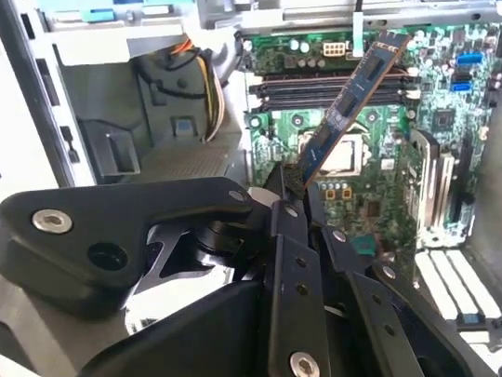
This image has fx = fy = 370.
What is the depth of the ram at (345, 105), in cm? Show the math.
Real span ~ 6.4 cm
Opposite edges: (300, 169), (396, 34)
Span in the image = sqrt((396 - 300)**2 + (169 - 34)**2) = 166 px
Distance from the camera = focal length * real span / span in the image = 370 * 6.4 / 166 = 14.3 cm
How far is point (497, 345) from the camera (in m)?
0.31
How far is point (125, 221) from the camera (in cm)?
7.8
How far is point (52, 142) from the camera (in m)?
0.23
